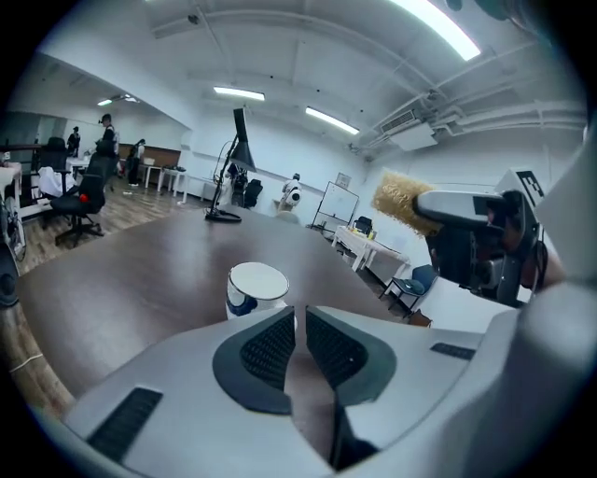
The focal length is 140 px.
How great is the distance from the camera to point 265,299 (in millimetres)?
145

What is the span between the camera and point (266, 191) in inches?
163.75

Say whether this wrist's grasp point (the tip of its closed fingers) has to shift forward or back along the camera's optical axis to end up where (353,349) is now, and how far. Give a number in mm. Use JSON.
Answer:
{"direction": "back", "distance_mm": 51}

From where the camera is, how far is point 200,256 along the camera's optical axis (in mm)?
309

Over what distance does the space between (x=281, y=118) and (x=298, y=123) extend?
1.823ft

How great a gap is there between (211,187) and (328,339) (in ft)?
15.824

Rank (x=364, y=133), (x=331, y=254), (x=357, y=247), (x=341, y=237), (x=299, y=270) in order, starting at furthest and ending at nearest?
1. (x=364, y=133)
2. (x=341, y=237)
3. (x=357, y=247)
4. (x=331, y=254)
5. (x=299, y=270)

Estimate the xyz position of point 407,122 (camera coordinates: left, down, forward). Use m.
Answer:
(-1.875, -2.006, 1.702)

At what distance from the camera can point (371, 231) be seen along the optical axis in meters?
2.332

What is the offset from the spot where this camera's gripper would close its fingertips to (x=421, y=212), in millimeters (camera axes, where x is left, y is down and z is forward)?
(-116, -79, 7)

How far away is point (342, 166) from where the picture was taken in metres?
4.120

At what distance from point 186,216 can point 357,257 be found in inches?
77.32

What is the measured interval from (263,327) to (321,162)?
15.261ft

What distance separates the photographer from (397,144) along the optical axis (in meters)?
2.375

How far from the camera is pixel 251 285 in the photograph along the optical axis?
0.153 meters

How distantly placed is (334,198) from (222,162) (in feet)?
11.562

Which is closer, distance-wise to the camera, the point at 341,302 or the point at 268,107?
the point at 341,302

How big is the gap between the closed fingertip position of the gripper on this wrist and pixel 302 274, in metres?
0.313

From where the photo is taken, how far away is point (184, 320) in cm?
15.0

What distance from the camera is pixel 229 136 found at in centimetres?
346.7

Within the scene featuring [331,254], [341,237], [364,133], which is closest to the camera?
[331,254]

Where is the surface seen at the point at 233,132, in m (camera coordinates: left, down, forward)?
(2.001, -3.166, 3.447)

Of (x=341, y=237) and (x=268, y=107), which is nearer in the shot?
(x=341, y=237)

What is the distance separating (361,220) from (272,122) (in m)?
3.889

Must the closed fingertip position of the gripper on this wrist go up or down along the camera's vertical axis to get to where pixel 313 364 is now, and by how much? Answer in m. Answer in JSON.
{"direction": "down", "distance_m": 0.128}

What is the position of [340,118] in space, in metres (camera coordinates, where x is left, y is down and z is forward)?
(-1.011, -3.022, 2.888)

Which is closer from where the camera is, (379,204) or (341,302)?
(379,204)
